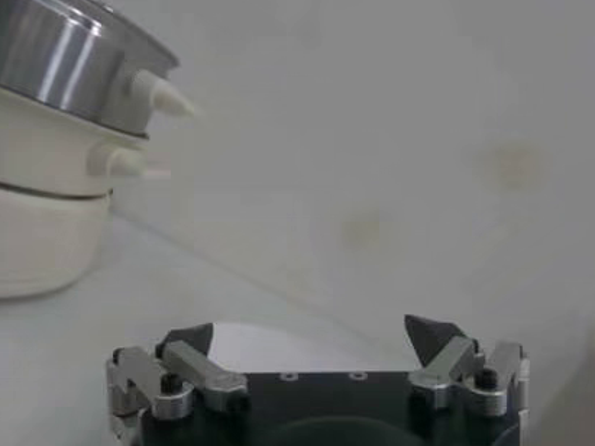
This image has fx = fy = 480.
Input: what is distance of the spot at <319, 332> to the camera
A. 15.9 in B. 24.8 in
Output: B
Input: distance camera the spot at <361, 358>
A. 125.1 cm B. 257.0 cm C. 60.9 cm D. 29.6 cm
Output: C
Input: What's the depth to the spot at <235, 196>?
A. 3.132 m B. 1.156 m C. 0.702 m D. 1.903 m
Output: C
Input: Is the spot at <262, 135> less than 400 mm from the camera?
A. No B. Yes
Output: A
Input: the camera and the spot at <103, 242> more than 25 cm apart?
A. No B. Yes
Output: B
